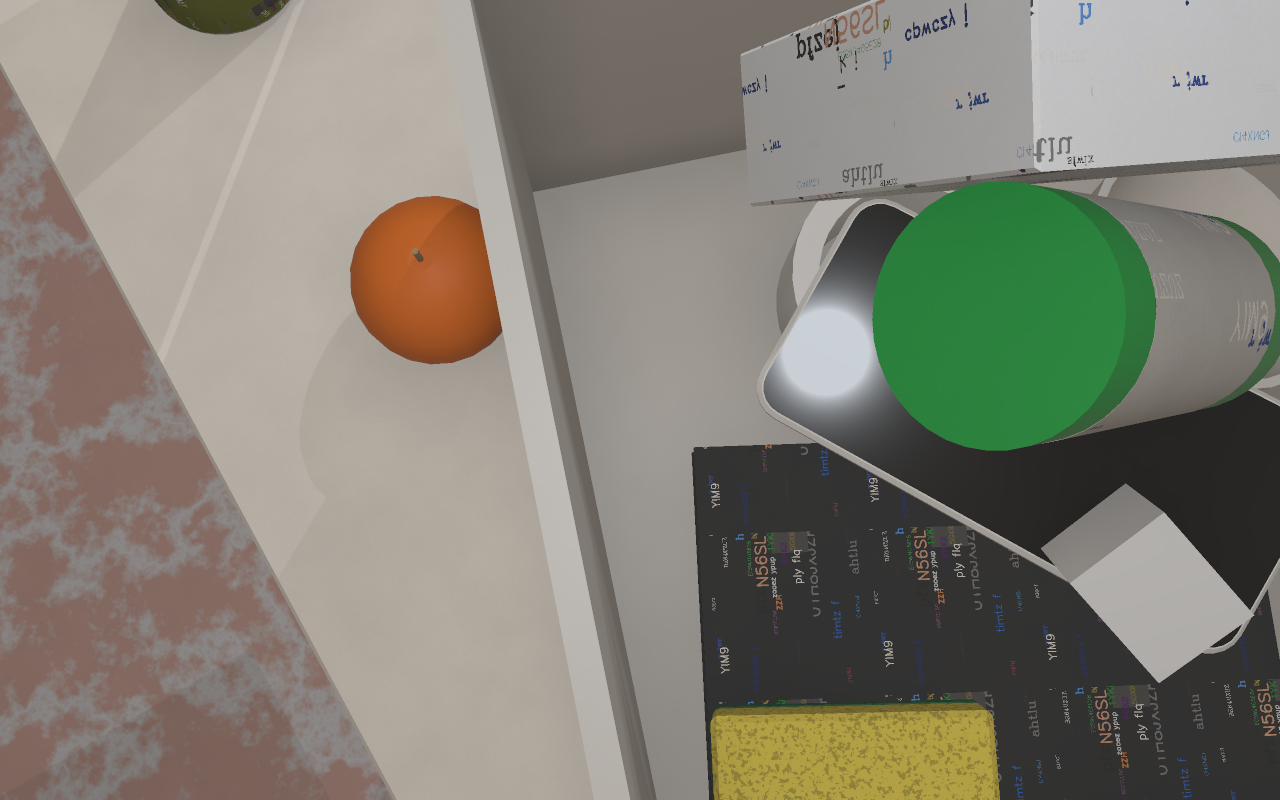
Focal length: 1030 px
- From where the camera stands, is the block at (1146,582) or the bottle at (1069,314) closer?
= bottle
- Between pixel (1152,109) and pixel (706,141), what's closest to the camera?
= pixel (1152,109)
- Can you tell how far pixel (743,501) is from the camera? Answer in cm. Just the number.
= 41.4
